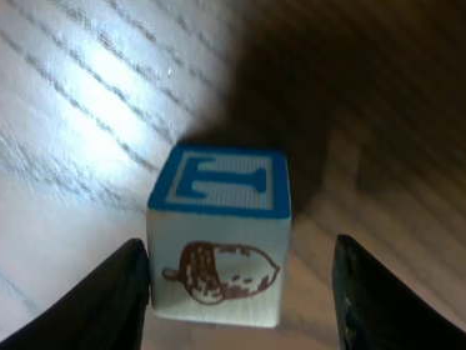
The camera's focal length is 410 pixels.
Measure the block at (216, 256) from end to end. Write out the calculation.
Physical span ≈ 4.1 cm
Edge pixels: (212, 322), (224, 147)
Span in the image = √((224 − 212)² + (322 − 147)²) = 175 px
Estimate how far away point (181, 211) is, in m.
0.081
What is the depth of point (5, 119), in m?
0.110
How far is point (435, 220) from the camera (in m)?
0.113
